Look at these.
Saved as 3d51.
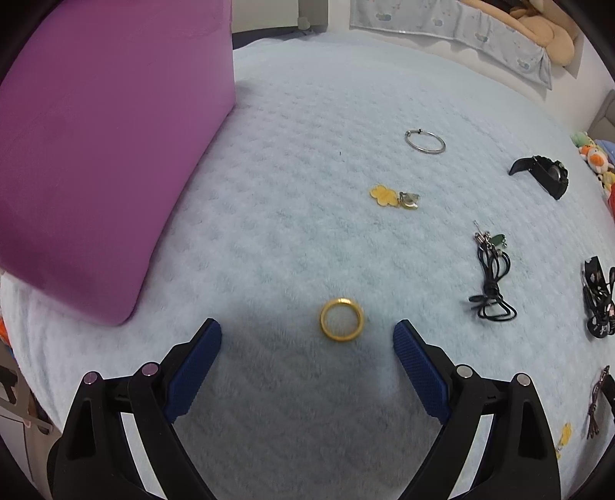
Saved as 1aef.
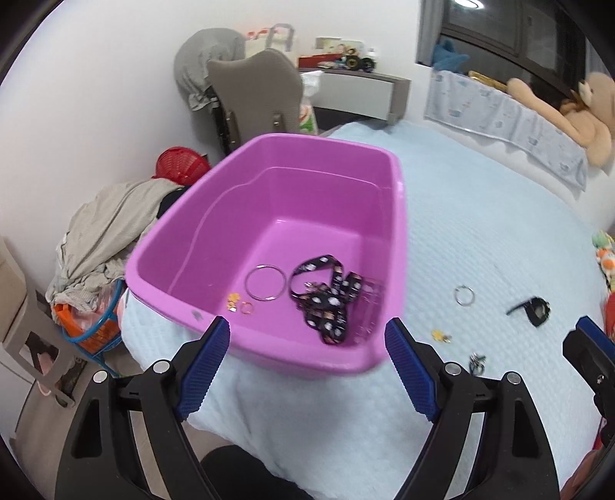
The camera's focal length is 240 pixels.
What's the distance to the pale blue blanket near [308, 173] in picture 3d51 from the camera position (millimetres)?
172 millimetres
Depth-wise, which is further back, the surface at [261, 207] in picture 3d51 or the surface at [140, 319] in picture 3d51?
The surface at [261, 207] in picture 3d51
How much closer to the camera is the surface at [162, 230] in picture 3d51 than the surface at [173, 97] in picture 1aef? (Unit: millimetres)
731 millimetres
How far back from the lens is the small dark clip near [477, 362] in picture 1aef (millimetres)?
290 millimetres
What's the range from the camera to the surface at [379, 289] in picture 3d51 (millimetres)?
124 millimetres
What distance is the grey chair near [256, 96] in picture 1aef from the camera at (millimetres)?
724 millimetres
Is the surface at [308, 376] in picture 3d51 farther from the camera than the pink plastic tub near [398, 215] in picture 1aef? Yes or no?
No
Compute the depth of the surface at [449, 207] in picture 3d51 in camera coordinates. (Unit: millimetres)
157 millimetres
